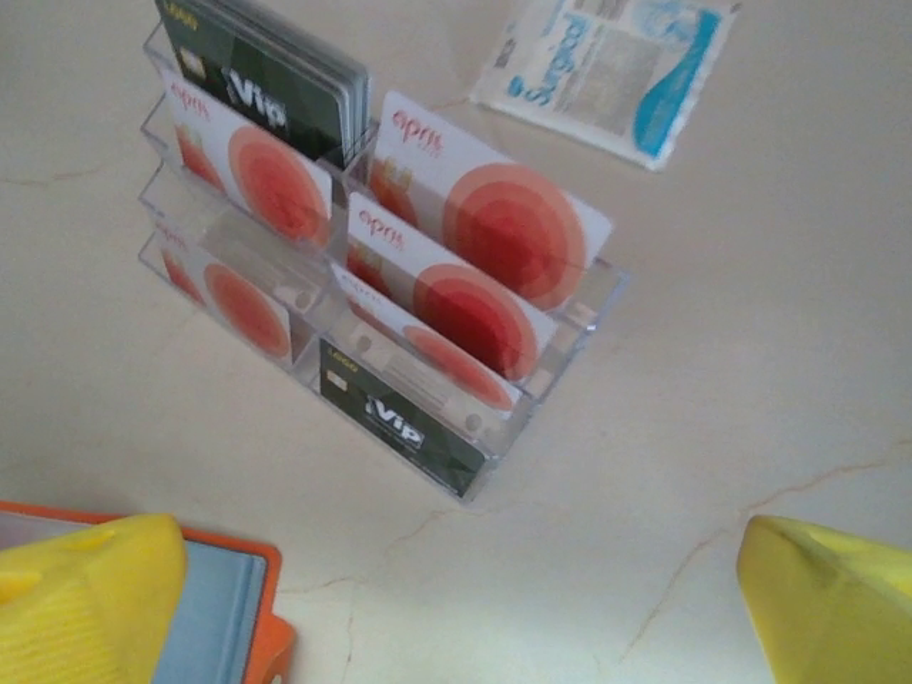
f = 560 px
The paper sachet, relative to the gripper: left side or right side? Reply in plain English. The answer is right.
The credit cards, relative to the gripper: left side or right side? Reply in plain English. The answer is right.
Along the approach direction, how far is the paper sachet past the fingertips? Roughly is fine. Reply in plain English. 256 millimetres from the fingertips.
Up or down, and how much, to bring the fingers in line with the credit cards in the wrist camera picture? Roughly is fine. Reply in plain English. Nudge it 20 millimetres up.
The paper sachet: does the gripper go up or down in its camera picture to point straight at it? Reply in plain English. It's up.
